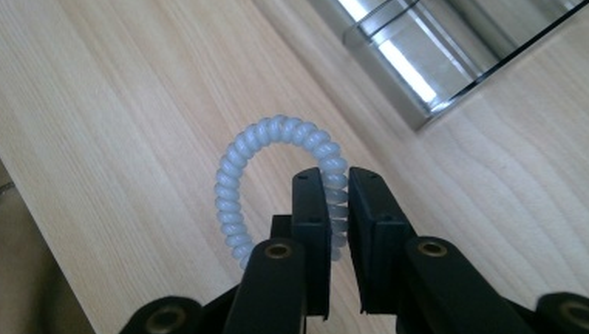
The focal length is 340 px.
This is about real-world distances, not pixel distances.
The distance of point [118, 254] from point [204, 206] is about 5.8 cm.
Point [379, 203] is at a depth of 7.9 cm.
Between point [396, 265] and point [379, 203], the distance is 1.5 cm.
